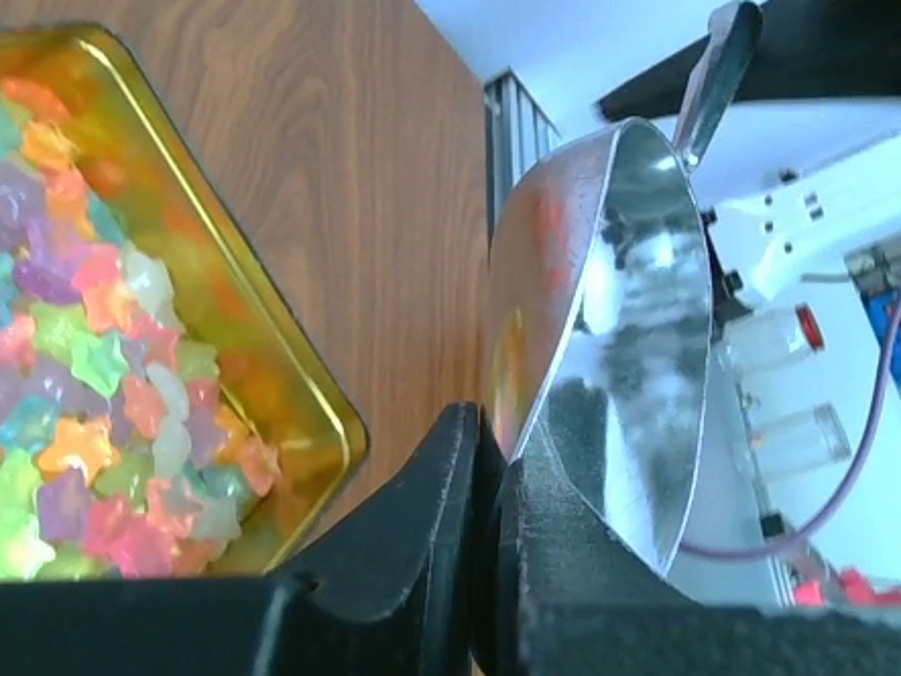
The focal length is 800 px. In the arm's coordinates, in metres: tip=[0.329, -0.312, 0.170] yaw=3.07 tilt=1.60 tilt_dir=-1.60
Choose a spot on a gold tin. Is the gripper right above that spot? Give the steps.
Gold tin: pixel (135, 161)
Where the gripper would land: (43, 610)
Offset right in the image ≈ -0.041 m (as if seen from straight overhead; perspective puts the point's pixel right of the landing spot)
Offset up in the image ≈ 0.135 m
Image right, in the arm's axes = (cos(yaw), sin(yaw)) = (cos(3.07), sin(3.07)) = (-0.997, 0.072)
Image up, in the arm's axes = (-sin(yaw), cos(yaw)) = (-0.072, -0.997)
Move = offset right × image right + offset up × image up = -0.041 × (-0.997, 0.072) + 0.135 × (-0.072, -0.997) = (0.031, -0.138) m
Target = tip + move = (0.329, -0.312) + (0.031, -0.138) = (0.360, -0.450) m
Length of the move = √(0.031² + (-0.138)²) = 0.141 m
Lined up (within 0.02 m)? 0.141 ≥ 0.02, so no
